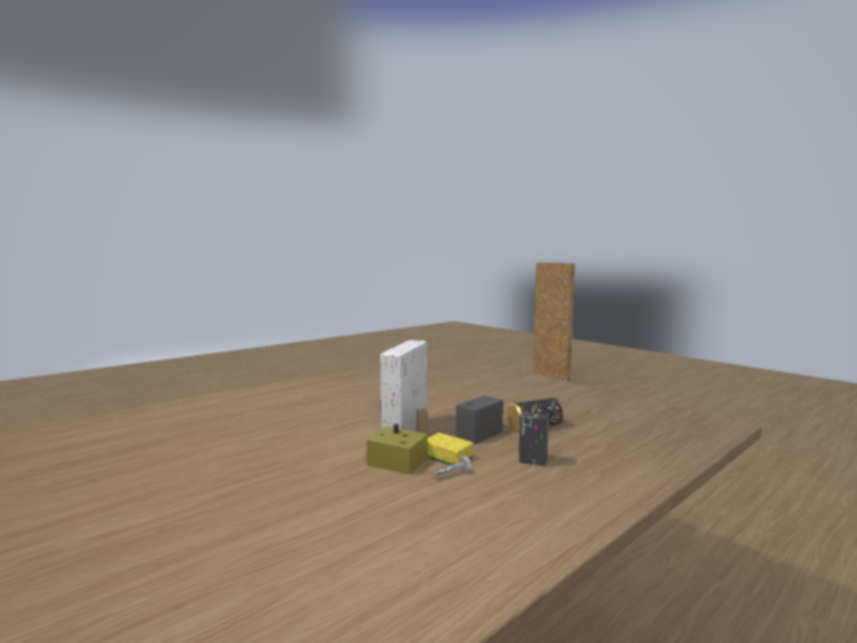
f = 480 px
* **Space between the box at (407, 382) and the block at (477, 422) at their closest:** 8.8 centimetres
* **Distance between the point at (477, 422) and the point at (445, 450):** 12.8 centimetres
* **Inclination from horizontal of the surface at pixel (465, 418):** 90°
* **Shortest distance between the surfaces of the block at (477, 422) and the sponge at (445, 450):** 6.1 centimetres
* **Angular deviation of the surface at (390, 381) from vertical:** 0°
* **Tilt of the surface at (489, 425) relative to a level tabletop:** 90°
